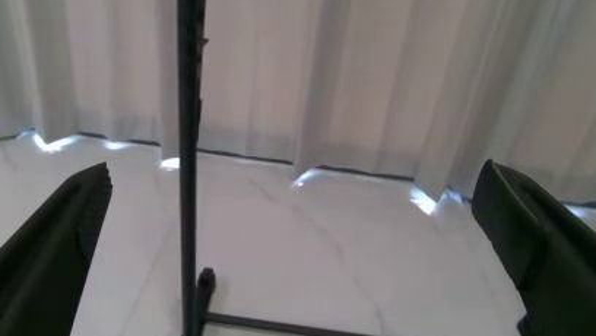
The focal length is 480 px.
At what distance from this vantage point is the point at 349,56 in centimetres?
135.4

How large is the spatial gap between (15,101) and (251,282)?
96.2cm

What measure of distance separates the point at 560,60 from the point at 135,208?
118.6 centimetres

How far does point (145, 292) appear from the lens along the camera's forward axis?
0.98 m

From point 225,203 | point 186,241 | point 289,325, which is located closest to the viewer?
point 186,241

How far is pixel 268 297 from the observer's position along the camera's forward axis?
1.03m

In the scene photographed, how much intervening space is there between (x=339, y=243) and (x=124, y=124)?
2.550 feet

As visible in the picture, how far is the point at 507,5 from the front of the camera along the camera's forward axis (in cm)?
122.5

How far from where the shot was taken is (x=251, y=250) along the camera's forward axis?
1.16 m

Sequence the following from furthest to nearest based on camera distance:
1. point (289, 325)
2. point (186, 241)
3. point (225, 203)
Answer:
point (225, 203)
point (289, 325)
point (186, 241)

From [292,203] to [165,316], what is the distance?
52.8cm

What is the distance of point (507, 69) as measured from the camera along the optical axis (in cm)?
131.2

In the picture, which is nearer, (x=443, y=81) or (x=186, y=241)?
(x=186, y=241)

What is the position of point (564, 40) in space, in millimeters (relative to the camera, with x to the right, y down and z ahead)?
(674, -323, 1277)

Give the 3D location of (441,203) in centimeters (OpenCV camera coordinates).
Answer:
(43.1, 11.1, 146.7)

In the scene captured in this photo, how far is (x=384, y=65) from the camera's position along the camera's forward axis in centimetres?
136.4

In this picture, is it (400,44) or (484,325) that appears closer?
(484,325)

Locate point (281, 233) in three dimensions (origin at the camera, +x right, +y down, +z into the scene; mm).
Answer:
(-45, 172, 1233)

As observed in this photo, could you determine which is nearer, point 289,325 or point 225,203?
point 289,325

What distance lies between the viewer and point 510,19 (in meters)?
1.25

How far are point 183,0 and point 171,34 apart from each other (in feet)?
2.83

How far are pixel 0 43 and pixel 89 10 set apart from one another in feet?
0.95

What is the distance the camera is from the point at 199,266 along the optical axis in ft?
3.55
